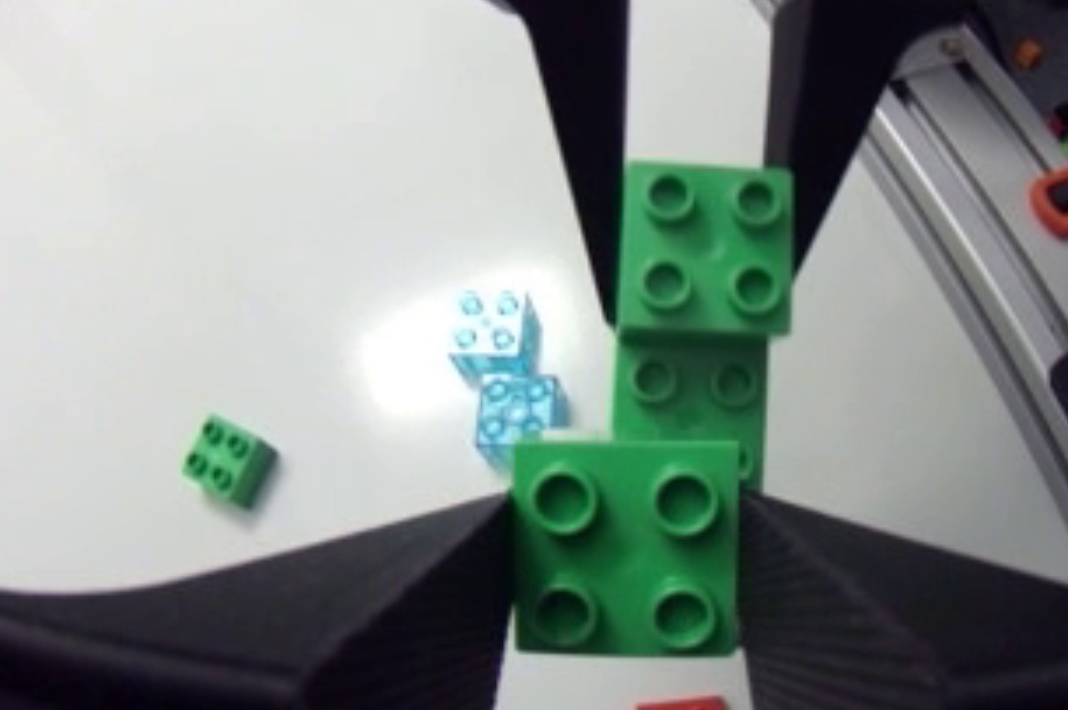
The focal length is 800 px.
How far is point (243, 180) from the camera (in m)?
0.412
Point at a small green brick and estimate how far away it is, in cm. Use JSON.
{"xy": [229, 459], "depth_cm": 31.1}
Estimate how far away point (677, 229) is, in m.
0.143
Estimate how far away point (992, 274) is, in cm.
29.8
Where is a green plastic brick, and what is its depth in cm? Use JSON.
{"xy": [628, 505], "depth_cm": 10.3}
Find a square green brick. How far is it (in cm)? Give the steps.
Pixel: (691, 382)
Edges: (614, 412), (761, 412)
Size in the image = 761 - 614 = 147 px
True size ≈ 2.9 cm
Depth = focal length · true size / size in the image = 800 · 2.9 / 147 = 15.8 cm
